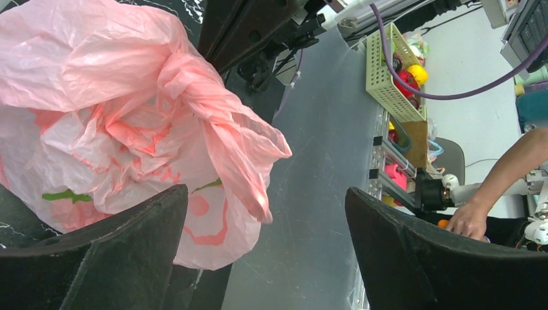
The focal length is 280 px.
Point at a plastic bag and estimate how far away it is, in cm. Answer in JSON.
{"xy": [126, 124], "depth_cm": 20.6}
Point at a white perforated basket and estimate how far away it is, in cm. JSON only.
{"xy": [381, 88], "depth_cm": 79.9}
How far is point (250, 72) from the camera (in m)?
0.53
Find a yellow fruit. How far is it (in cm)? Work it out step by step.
Position in the image: (423, 75)
Edge pixels: (412, 65), (425, 81)
Apparent span = sqrt((425 - 412)^2 + (81 - 65)^2) = 21 px
Physical span: about 6.9 cm
Distance = focal length * physical span / apparent span = 280 * 6.9 / 21 = 92.0 cm
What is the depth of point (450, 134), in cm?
222.9
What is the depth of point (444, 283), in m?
0.06
